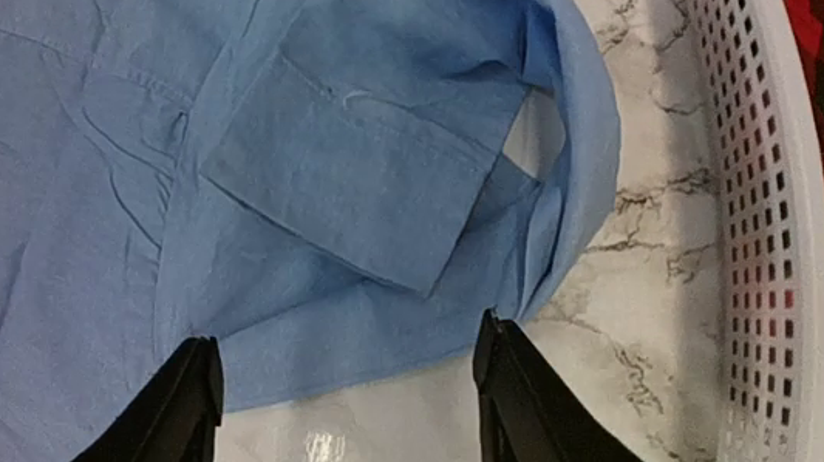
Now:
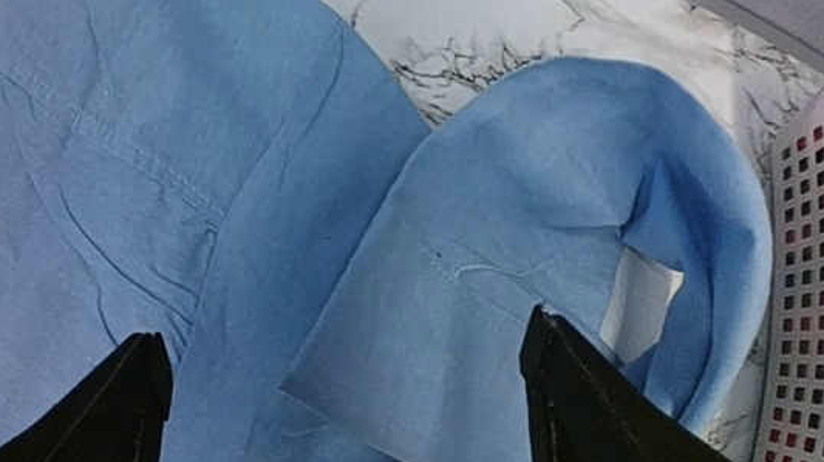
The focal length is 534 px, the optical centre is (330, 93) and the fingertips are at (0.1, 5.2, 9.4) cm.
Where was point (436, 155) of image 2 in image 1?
[313, 17]
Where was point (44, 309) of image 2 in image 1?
[74, 193]
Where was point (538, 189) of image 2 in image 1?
[408, 34]
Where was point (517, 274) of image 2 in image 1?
[411, 106]
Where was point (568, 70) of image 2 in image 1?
out of view
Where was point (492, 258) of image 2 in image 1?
[386, 96]
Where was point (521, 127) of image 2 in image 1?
out of view
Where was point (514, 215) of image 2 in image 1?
[408, 67]
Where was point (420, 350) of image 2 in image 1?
[315, 152]
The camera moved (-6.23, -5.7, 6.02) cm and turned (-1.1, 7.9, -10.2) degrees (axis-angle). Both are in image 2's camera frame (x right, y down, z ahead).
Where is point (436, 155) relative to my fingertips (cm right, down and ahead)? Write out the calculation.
In image 1: (313, 17)
Lens distortion: small
Corrected for the turn = (313, 17) rotated by (1.1, -7.9, 10.2) degrees = (254, -3)
Parallax in x = 254 - 436 = -182 px
Pixels from centre = 254 - 330 = -76 px
Depth = (focal length × move right - pixels from centre × move ahead) / parallax = (534 × (-6.23) - (-76) × 6.02) / (-182) = (-3326.82 - (-457.52)) / (-182) = -2869.3 / (-182) = 15.8 cm
Right of the camera = (x - centre x) × depth / focal length = (436 - 330) × 15.8 / 534 = 3.1 cm
Down from the camera = (y - centre y) × depth / focal length = (155 - 93) × 15.8 / 534 = 1.8 cm
Offset = (right, down, depth) - fingertips = (3.1, 1.8, 15.8) - (0.1, 5.2, 9.4) = (3.0, -3.4, 6.4) cm
Between the fingers? no
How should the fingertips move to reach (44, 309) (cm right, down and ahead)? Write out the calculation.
In image 1: (74, 193)
Lens distortion: too large to triangulate
Estimated depth ≈ 15.7 cm
Right of the camera ≈ -10.0 cm
Down from the camera ≈ 7.6 cm
Offset = (right, down, depth) - fingertips = (-10.0, 7.6, 15.7) - (0.1, 5.2, 9.4) = (-10.1, 2.4, 6.3) cm
Between the fingers? no
